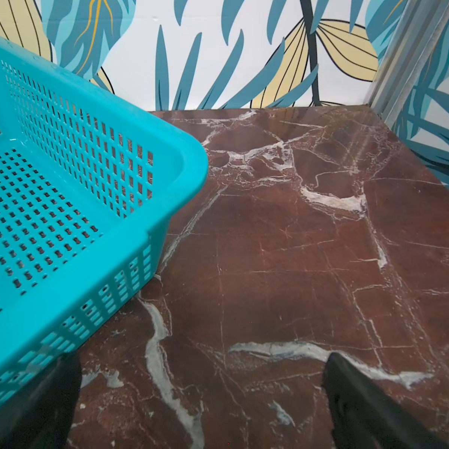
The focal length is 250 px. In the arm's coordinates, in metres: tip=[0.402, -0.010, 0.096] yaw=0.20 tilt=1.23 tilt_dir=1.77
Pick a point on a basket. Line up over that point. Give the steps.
Basket: at (18, 186)
Spot straight below the gripper: (199, 410)
Gap right in the picture ≈ -0.200 m
Gap up in the picture ≈ 0.190 m
Picture right, in the arm's axes = (cos(yaw), sin(yaw)) = (cos(0.20), sin(0.20)) = (0.980, 0.199)
Picture up, in the arm's axes = (-sin(yaw), cos(yaw)) = (-0.199, 0.980)
Move = gap right × picture right + gap up × picture up = -0.200 × (0.980, 0.199) + 0.190 × (-0.199, 0.980) = (-0.234, 0.146) m
New position = tip + move = (0.402, -0.010) + (-0.234, 0.146) = (0.168, 0.136) m
Length of the move = √((-0.234)² + 0.146²) = 0.276 m
Lined up to begin with (within 0.02 m)? 0.276 ≥ 0.02, so no
